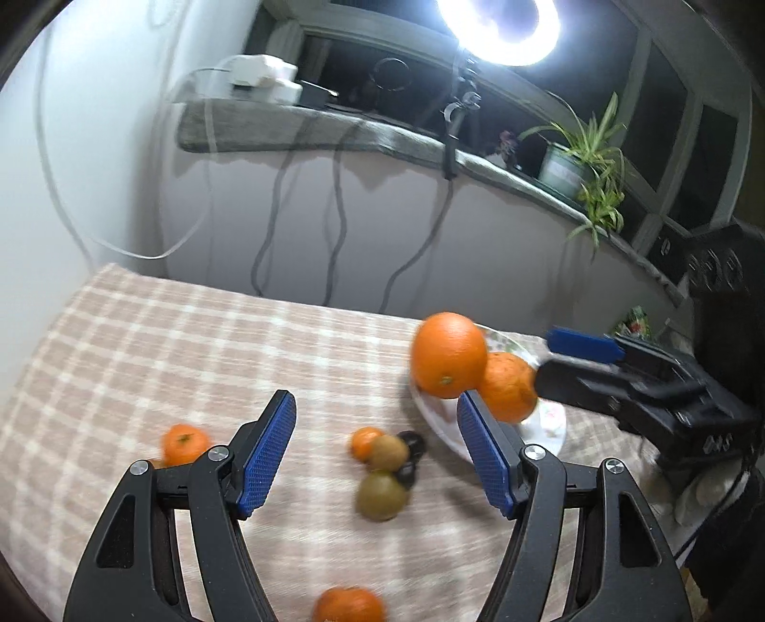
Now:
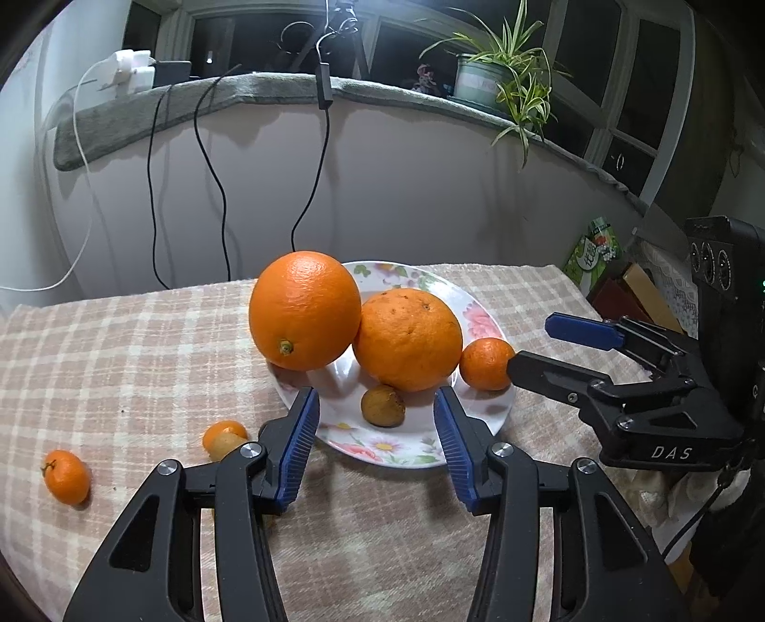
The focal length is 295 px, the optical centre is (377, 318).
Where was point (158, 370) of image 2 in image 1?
[295, 373]
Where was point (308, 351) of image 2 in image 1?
[459, 386]
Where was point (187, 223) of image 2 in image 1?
[297, 241]
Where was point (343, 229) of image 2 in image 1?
[430, 283]
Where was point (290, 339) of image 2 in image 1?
[452, 376]
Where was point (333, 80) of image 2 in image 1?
[457, 154]
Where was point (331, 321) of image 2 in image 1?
[477, 369]
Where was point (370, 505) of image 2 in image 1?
[463, 503]
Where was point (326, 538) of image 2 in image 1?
[432, 524]
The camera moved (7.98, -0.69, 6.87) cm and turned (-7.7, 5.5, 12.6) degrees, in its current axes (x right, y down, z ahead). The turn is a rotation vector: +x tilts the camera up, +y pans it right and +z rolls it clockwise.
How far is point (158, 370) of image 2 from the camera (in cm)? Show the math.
In image 1: (295, 373)
Lens distortion: too large to triangulate
Depth by eye ~ 17.5 cm
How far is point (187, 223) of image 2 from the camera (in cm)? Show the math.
In image 1: (297, 241)
Lens distortion: too large to triangulate
Depth by eye ~ 36.0 cm
